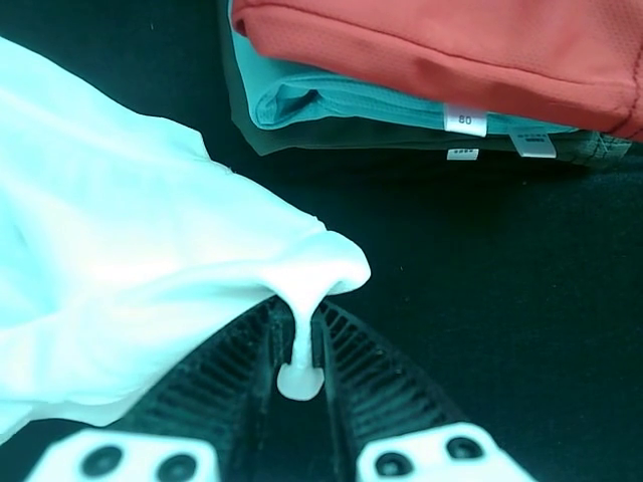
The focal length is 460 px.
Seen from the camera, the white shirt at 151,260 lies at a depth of 0.155 m.
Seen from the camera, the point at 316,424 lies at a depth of 0.205 m.
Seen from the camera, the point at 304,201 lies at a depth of 0.201 m.
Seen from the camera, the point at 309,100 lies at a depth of 0.161 m.
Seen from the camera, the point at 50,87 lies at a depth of 0.179 m.
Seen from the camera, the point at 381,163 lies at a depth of 0.202 m.
